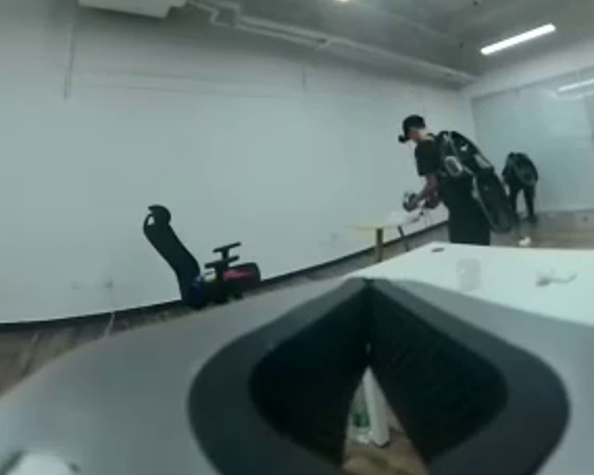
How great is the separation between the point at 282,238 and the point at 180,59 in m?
2.03

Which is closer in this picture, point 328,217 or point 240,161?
point 240,161

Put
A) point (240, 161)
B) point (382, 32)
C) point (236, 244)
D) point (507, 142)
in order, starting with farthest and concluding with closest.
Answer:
point (507, 142), point (382, 32), point (240, 161), point (236, 244)

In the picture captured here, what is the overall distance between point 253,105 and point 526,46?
434.0cm

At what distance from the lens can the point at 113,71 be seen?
2360mm

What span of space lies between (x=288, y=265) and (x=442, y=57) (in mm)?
4072

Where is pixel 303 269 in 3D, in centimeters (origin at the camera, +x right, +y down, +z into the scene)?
(6.4, 34.7, 350.7)

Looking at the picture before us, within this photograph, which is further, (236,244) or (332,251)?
(332,251)

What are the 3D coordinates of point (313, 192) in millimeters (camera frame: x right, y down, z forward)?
(177, -484, 3473)

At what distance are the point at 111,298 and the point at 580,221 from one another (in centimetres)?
505.8

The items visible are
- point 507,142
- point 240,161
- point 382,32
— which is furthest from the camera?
point 507,142

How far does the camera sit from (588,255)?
78.3 cm

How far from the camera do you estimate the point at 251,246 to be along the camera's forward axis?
10.472 feet

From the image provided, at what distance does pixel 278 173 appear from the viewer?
10.649ft

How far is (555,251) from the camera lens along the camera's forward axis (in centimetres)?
90.4

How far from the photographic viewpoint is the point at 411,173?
4.24m

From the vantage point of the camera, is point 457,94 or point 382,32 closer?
point 382,32

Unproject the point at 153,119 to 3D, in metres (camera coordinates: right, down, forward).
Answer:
(-1.302, -0.962, 2.601)

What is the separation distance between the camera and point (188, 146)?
2.78 meters

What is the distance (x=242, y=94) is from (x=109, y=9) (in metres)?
1.47

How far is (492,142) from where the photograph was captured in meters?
4.48

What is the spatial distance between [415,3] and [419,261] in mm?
3977

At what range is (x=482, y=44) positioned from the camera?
3710 mm
